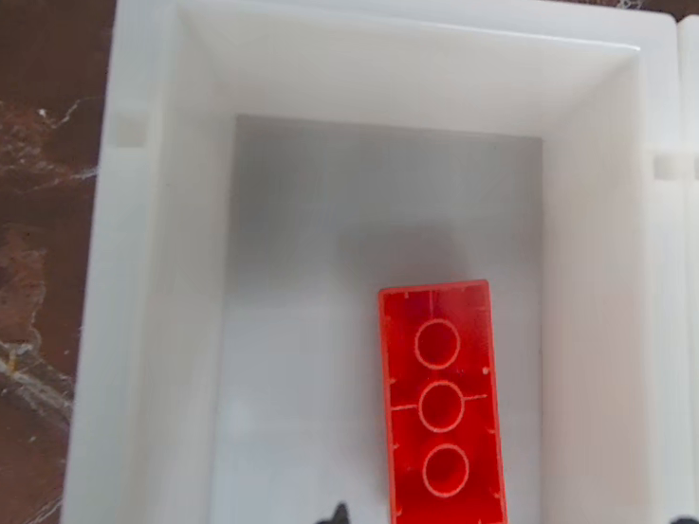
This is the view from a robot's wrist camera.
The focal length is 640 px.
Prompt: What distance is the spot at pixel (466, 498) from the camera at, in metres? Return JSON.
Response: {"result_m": 0.181}

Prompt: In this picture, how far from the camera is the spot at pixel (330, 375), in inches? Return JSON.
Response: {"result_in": 8.1}

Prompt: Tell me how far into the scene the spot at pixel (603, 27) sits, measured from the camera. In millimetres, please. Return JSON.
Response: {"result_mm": 134}

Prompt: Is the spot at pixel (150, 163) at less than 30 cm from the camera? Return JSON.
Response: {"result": true}

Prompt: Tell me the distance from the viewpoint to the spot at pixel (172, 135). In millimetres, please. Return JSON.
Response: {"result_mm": 137}

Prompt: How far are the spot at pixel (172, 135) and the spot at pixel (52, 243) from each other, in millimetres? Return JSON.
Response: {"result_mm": 89}

